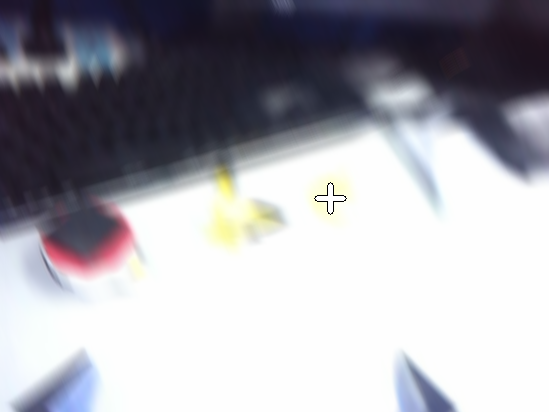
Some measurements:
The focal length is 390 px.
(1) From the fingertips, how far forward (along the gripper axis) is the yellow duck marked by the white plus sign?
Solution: 11.0 inches.
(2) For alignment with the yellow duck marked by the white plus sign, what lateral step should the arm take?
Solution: Right 2.2 inches.
